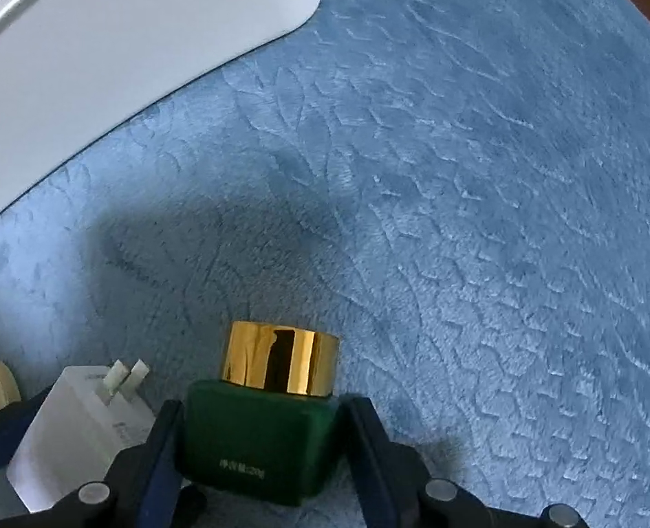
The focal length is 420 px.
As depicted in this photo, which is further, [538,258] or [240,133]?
[240,133]

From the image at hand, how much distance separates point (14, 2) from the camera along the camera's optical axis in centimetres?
7.4

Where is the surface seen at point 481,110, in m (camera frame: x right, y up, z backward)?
(0.051, 0.050, -0.124)

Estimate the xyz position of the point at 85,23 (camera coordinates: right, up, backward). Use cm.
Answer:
(-6.6, 7.3, -9.6)

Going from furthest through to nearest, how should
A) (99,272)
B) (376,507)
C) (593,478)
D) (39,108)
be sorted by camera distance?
(99,272), (39,108), (593,478), (376,507)

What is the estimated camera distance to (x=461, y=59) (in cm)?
13.0

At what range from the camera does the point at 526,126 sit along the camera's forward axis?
0.121m

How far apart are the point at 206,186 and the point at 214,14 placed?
5.9cm

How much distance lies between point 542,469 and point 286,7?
0.165m

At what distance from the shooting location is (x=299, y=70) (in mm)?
141

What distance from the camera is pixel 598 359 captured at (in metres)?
0.103

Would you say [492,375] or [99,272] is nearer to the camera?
[492,375]

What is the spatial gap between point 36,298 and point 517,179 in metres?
0.184

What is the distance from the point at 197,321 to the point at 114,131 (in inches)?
3.54

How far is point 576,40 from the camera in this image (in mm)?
122

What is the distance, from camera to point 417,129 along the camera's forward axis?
12.8cm

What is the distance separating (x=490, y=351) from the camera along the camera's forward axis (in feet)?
0.363

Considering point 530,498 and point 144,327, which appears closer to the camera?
point 530,498

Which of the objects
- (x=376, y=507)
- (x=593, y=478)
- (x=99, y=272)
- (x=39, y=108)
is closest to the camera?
(x=376, y=507)

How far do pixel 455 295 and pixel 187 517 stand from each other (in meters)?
0.101

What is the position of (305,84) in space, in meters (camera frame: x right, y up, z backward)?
(-0.005, 0.063, -0.139)

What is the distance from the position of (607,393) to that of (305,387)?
0.089 m

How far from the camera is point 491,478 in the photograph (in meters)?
0.103
